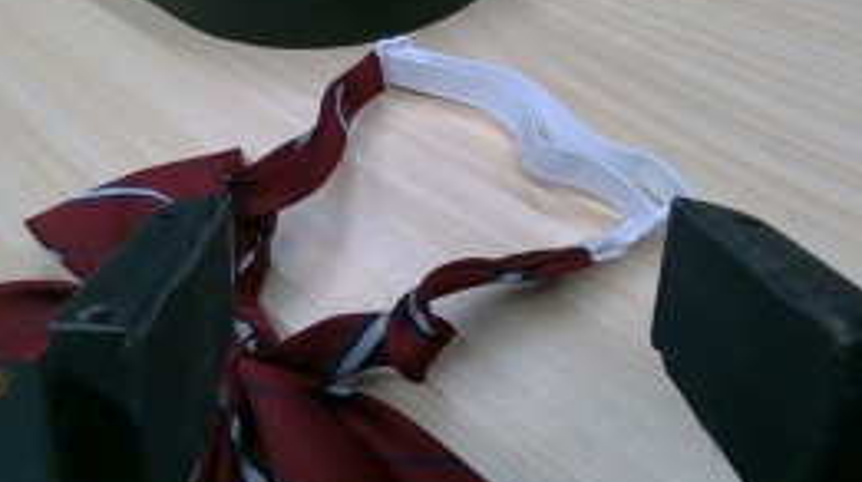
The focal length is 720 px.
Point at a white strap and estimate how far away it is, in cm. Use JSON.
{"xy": [569, 153], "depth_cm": 19.5}
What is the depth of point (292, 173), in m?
0.188
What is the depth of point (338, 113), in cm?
20.1
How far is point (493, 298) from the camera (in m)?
0.174
